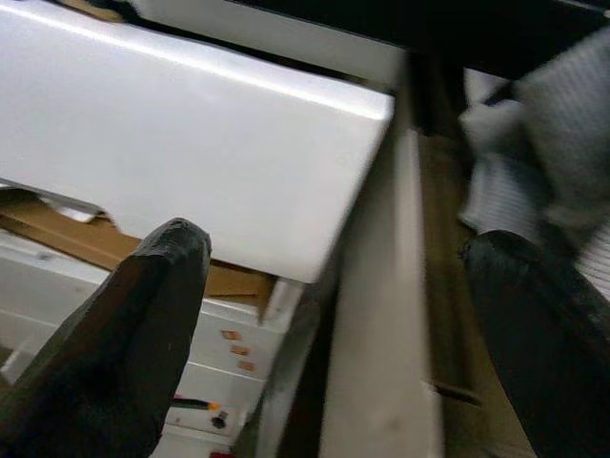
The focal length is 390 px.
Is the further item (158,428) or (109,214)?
(109,214)

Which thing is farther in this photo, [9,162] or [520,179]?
[9,162]

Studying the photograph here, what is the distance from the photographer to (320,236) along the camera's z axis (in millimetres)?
258

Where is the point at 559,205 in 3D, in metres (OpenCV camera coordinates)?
(0.095, -0.010, 0.140)

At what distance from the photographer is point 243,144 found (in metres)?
0.21

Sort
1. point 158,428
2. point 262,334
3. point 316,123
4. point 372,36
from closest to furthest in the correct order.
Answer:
point 158,428
point 372,36
point 316,123
point 262,334

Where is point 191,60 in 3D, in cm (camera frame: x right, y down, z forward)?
(-5.6, -8.5, 18.6)

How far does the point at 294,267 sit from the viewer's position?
0.29 metres

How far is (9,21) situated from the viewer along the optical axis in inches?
7.17

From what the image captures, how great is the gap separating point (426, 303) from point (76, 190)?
0.804 ft

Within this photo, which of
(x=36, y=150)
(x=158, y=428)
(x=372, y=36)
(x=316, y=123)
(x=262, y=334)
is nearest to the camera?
(x=158, y=428)

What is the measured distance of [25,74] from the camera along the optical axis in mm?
202

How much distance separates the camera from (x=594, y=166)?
0.12 metres

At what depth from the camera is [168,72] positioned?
0.615 ft

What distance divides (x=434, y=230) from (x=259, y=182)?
0.11 meters

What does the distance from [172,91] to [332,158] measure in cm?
9.1

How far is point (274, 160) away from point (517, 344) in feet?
0.54

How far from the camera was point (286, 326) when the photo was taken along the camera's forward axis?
420mm

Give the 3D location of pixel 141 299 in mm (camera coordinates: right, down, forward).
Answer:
(-27, 11, 63)

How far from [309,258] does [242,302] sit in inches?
5.75

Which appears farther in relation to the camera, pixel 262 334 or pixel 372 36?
pixel 262 334

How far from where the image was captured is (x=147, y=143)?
0.730 feet

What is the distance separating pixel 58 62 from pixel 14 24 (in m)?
0.02
